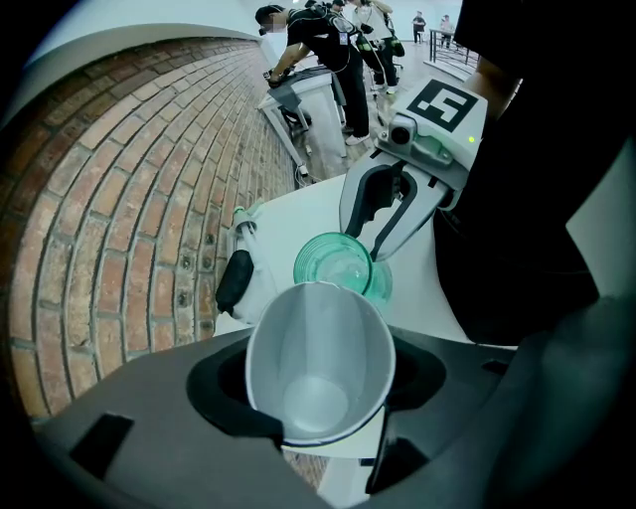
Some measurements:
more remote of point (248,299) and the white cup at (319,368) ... point (248,299)
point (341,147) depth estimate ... 51.6in
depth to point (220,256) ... 16.9in
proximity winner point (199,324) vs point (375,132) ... point (199,324)
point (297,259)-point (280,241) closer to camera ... point (297,259)
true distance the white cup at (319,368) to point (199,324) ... 14.8in
